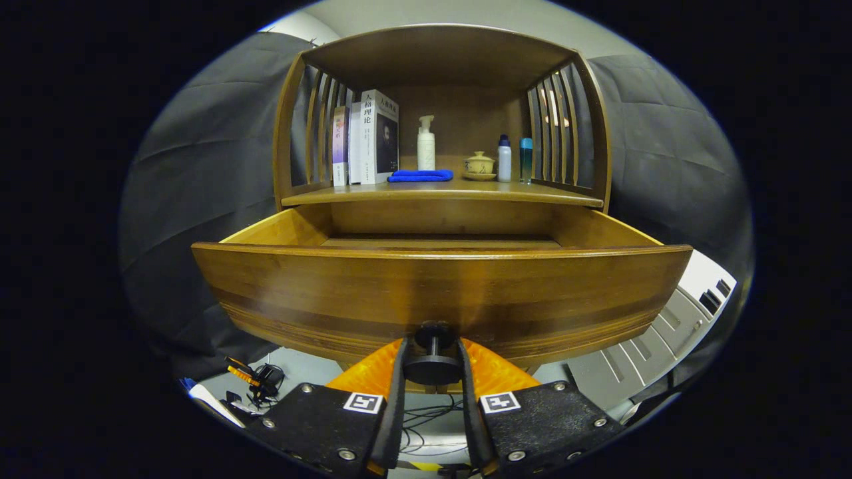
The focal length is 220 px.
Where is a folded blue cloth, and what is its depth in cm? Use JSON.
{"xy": [421, 175], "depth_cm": 46.1}
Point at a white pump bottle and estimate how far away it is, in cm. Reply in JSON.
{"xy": [426, 144], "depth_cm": 46.8}
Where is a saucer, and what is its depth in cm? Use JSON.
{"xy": [480, 177], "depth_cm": 48.2}
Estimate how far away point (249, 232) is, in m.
0.210
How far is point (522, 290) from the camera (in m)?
0.129
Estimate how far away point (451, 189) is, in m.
0.298
